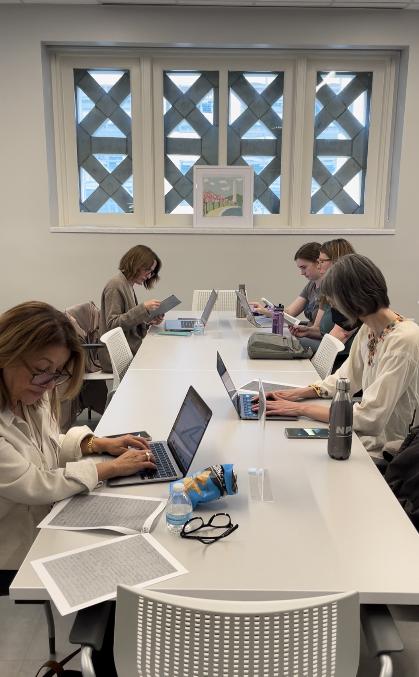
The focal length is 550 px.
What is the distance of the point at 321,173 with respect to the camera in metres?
5.70

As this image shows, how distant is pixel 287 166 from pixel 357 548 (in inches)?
191

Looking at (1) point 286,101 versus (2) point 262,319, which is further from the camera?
(1) point 286,101

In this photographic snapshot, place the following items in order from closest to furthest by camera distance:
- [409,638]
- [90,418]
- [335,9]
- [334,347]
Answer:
[409,638], [334,347], [90,418], [335,9]

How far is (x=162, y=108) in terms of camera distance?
18.1 ft

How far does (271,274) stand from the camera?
567 centimetres

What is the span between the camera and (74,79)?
5.49 metres

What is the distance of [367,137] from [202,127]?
168cm

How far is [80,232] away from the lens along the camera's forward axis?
5.50m

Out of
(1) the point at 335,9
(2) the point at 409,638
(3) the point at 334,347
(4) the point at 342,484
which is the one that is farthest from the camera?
(1) the point at 335,9

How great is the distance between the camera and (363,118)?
5645mm

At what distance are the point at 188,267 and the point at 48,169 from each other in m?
1.65

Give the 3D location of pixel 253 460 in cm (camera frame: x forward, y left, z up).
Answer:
(186, -15, -41)

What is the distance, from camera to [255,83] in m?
5.54

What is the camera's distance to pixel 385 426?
2.28 meters

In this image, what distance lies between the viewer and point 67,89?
5.47 m

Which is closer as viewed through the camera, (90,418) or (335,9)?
(90,418)

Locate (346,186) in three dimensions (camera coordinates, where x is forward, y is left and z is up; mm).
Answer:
(5766, -1428, 1582)

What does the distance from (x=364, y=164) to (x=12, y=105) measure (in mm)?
3522

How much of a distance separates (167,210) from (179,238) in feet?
1.35

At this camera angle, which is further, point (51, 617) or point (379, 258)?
point (379, 258)

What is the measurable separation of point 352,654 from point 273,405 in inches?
51.5

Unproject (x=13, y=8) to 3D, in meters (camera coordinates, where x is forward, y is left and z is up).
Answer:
(5.06, 1.80, 3.02)
